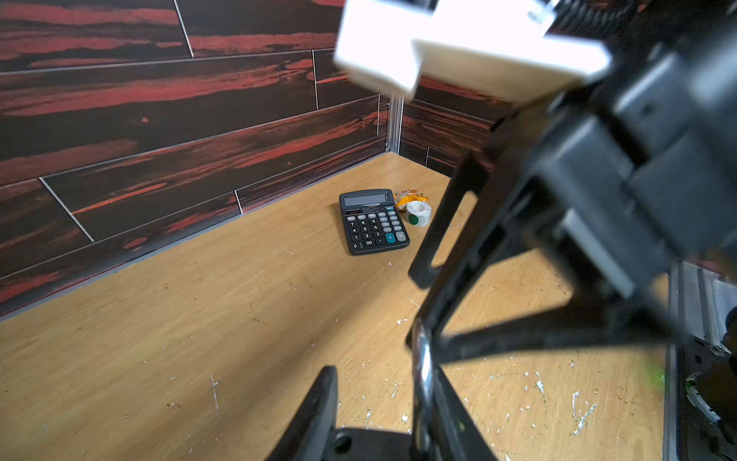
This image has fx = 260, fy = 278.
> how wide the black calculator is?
Approximately 11.6 centimeters.
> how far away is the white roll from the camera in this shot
Approximately 55.2 centimeters.
